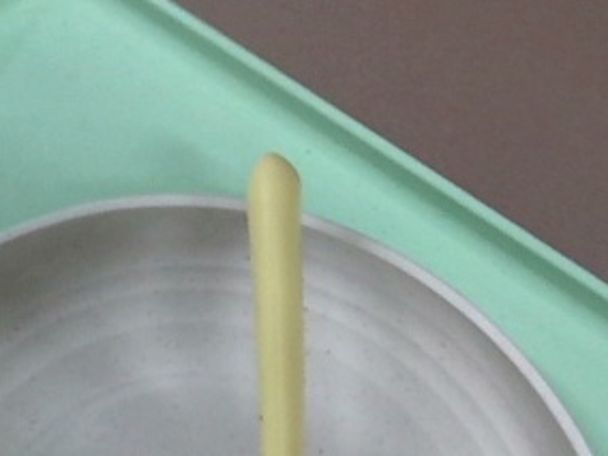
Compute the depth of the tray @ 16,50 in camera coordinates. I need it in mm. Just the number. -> 230
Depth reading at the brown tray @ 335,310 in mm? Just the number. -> no brown tray in view
